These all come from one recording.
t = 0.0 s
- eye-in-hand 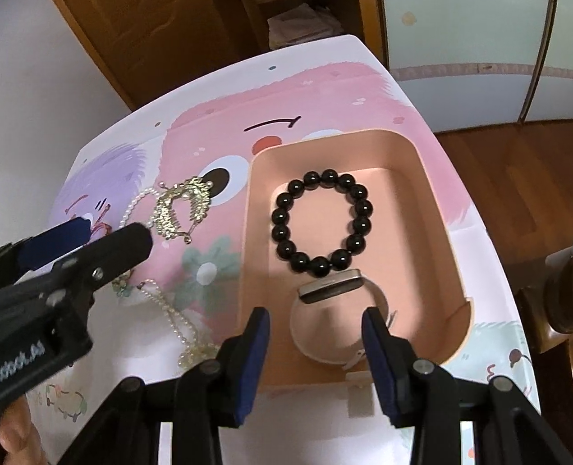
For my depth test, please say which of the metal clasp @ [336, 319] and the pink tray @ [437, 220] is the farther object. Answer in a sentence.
Out of the metal clasp @ [336, 319] and the pink tray @ [437, 220], the one further from the camera is the metal clasp.
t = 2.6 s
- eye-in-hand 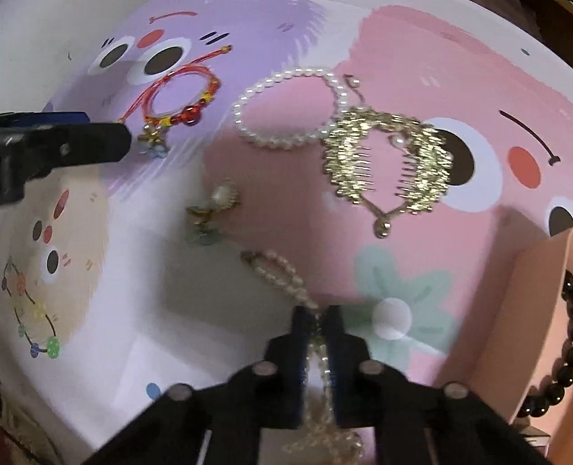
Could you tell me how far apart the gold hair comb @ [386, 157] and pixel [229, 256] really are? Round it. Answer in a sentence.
As the crow flies, the gold hair comb @ [386, 157] to pixel [229, 256] is 10 cm.
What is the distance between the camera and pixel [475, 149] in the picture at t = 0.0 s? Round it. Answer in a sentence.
Relative to the camera, pixel [475, 149] in the picture at t = 0.0 s sits at a depth of 96 cm.
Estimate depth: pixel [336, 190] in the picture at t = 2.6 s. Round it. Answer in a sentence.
The camera sees pixel [336, 190] in the picture at t = 2.6 s at a depth of 14 cm.
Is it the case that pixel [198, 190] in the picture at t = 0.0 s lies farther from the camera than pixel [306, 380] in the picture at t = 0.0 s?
yes
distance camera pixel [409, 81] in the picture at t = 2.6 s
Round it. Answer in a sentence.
From the lens, pixel [409, 81] in the picture at t = 2.6 s is about 16 cm away.
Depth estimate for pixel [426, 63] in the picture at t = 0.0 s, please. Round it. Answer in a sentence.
Pixel [426, 63] in the picture at t = 0.0 s appears at a camera distance of 74 cm.
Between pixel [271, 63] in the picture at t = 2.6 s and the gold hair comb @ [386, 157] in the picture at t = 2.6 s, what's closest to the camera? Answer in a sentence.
Of pixel [271, 63] in the picture at t = 2.6 s and the gold hair comb @ [386, 157] in the picture at t = 2.6 s, the camera is closer to the gold hair comb @ [386, 157] in the picture at t = 2.6 s.
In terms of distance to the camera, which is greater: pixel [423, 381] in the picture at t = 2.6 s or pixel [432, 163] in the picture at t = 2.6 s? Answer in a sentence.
Depth comparison of pixel [423, 381] in the picture at t = 2.6 s and pixel [432, 163] in the picture at t = 2.6 s: the farther is pixel [432, 163] in the picture at t = 2.6 s.
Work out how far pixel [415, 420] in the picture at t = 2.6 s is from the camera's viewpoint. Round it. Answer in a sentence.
Pixel [415, 420] in the picture at t = 2.6 s has a depth from the camera of 5 cm.
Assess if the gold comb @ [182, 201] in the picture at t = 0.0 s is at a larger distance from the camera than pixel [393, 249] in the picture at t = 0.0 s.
yes
